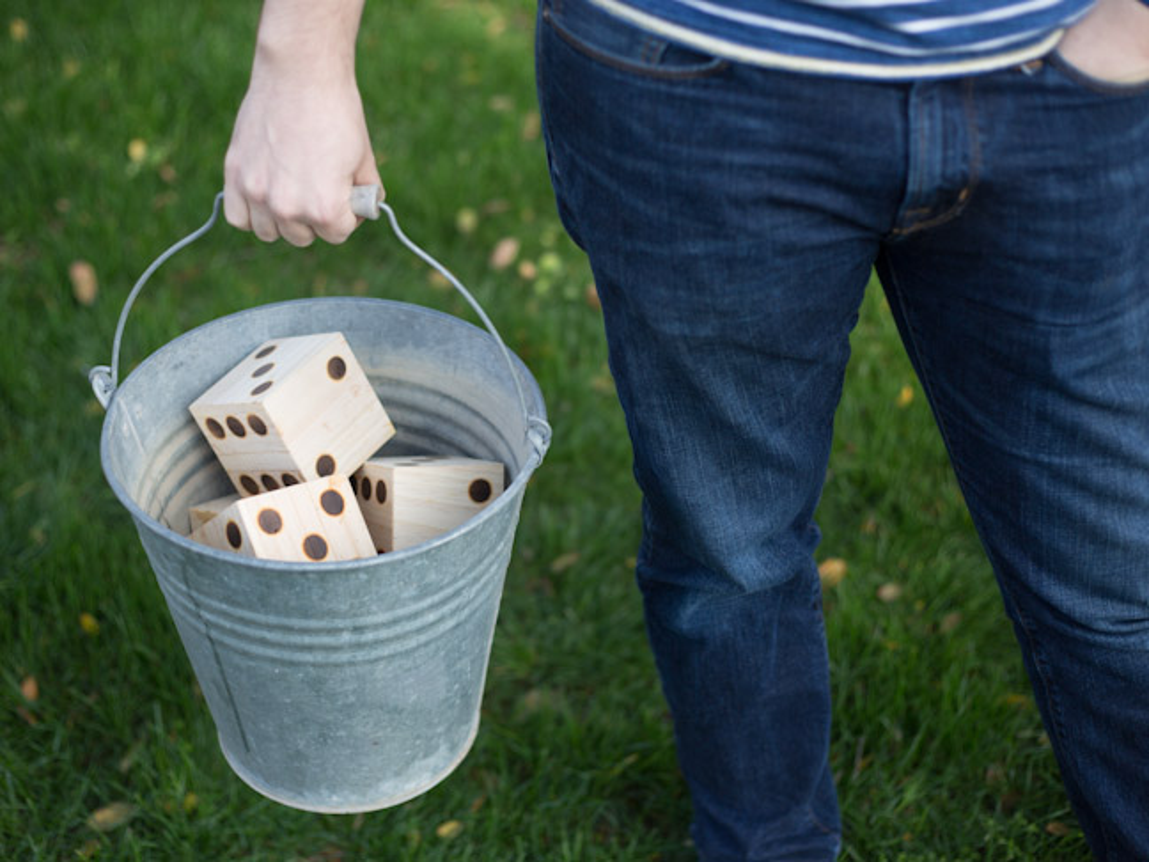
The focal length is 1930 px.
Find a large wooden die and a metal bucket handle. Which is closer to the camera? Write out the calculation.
Large wooden die: pixel (293, 414), depth ≈ 123.6 cm
Metal bucket handle: pixel (362, 210), depth ≈ 111.5 cm
Compare the depths: 111.5 < 123.6
Answer: metal bucket handle
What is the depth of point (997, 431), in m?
1.094
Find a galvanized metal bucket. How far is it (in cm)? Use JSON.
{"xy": [359, 623], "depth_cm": 114.4}
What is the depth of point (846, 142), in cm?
97.8
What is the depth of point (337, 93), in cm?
108.1
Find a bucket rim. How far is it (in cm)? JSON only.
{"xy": [355, 563], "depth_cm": 109.1}
